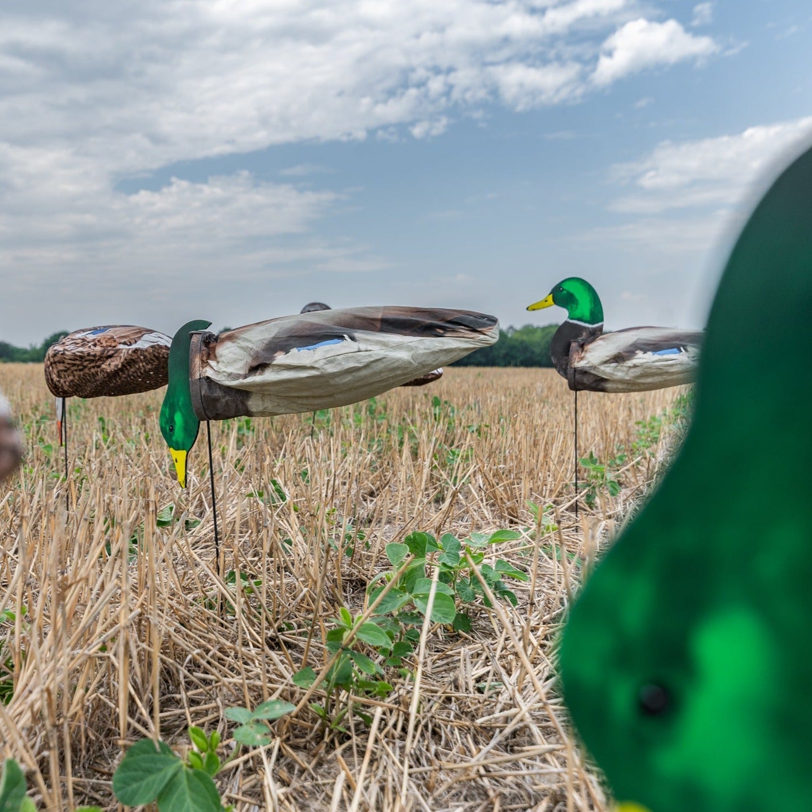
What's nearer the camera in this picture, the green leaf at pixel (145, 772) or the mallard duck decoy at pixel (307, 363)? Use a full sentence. Out of the green leaf at pixel (145, 772) and the mallard duck decoy at pixel (307, 363), closest to the camera is the green leaf.
